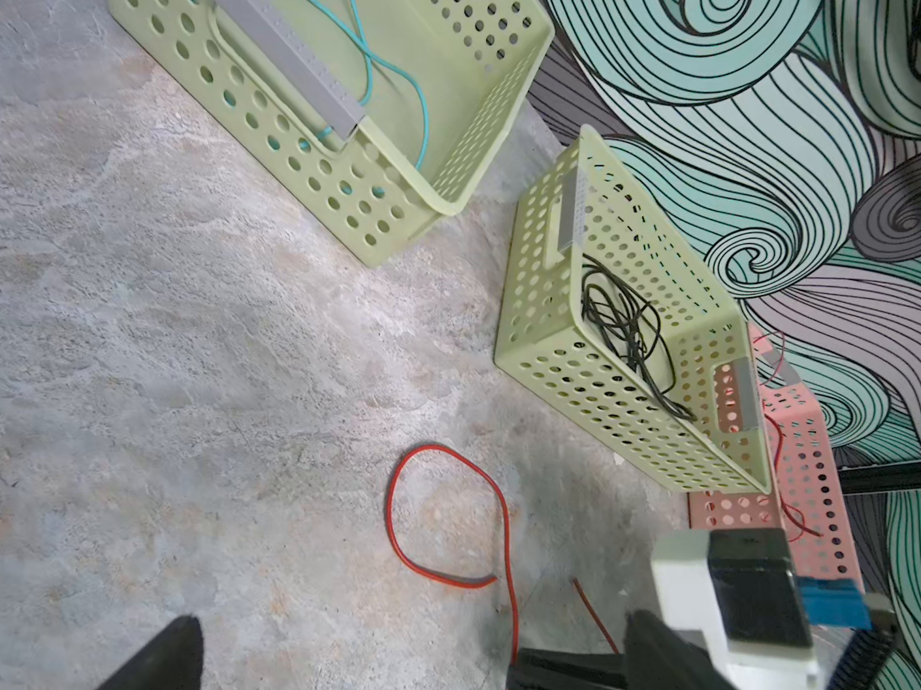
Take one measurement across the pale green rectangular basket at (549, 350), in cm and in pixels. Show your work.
True size ≈ 31.2 cm
Opposite edges: (516, 214), (760, 491)
Apparent size = √((760 − 516)² + (491 − 214)²) = 369 px
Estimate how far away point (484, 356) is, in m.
0.341
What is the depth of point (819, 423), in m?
0.575
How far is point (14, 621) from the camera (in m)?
0.158
